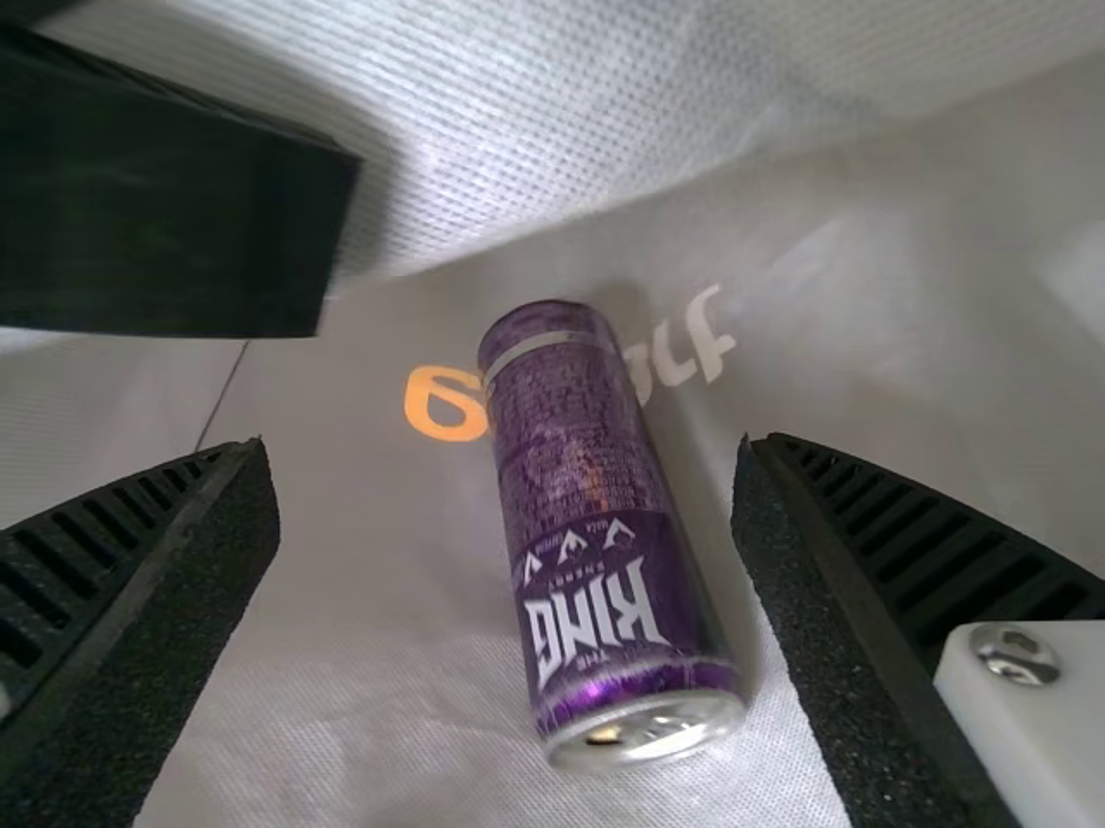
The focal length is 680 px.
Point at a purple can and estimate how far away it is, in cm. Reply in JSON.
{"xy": [596, 518], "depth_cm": 18.3}
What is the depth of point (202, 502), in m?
0.093
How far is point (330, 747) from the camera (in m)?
0.171
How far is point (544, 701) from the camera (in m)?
0.164
